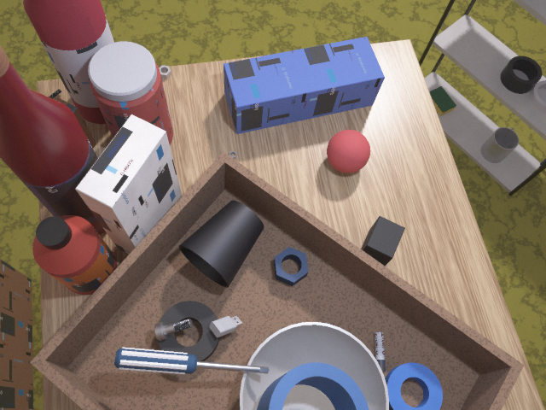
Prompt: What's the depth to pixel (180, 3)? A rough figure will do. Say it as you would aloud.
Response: one thousand nine hundred sixty-six millimetres

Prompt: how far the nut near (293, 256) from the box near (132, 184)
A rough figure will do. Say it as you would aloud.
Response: two hundred twenty-seven millimetres

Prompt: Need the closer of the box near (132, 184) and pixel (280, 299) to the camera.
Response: the box near (132, 184)

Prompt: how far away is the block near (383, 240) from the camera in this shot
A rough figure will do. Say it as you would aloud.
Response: five hundred ninety-two millimetres

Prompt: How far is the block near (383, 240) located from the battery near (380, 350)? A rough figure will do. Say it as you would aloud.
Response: one hundred twenty-seven millimetres

